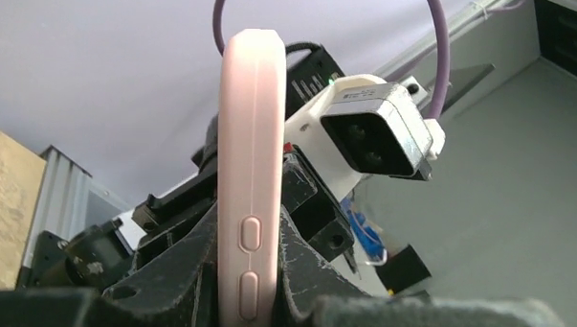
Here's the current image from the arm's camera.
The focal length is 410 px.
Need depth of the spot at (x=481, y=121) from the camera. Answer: 3.24 m or so.
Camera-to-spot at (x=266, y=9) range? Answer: Estimated at 0.71 m.
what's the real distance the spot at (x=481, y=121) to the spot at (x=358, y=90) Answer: Close to 3.39 m.
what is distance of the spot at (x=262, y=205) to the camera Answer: About 0.08 m from the camera.
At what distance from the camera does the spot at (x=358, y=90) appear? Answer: I'd estimate 0.20 m.
